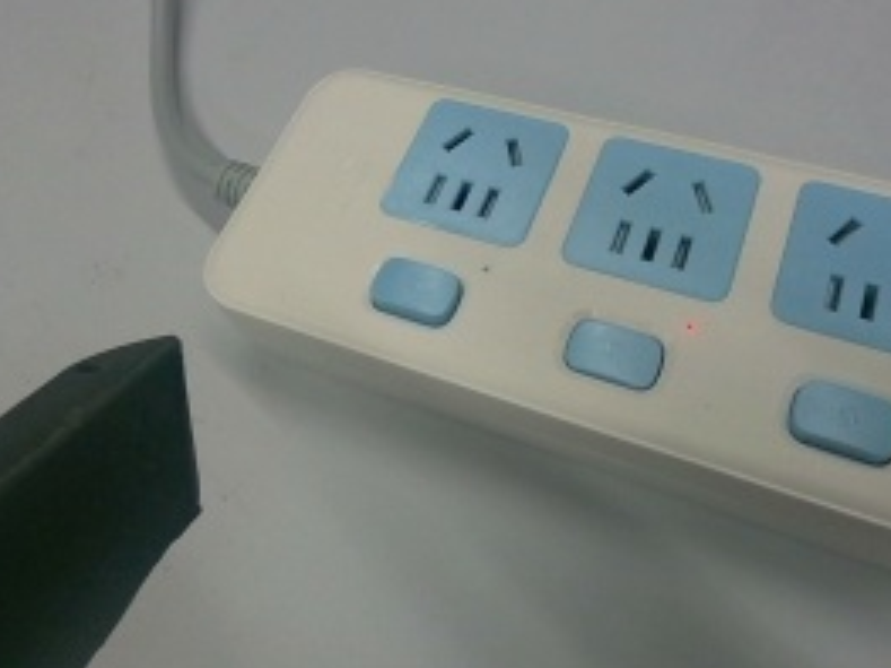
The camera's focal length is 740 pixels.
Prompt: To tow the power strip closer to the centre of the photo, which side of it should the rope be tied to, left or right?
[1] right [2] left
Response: [2] left

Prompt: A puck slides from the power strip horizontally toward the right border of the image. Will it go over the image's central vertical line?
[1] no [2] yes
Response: [1] no

